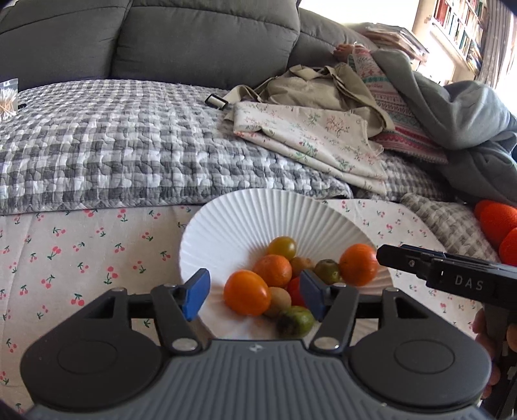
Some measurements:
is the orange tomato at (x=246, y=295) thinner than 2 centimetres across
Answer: No.
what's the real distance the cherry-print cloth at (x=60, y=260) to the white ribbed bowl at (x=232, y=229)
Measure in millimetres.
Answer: I get 187 millimetres.
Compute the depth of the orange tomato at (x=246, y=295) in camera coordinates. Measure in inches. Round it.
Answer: It's 7 inches away.
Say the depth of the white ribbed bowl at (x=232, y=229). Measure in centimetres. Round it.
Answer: Roughly 24 centimetres.
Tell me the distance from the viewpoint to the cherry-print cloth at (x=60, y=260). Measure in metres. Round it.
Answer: I'd say 0.18 metres.
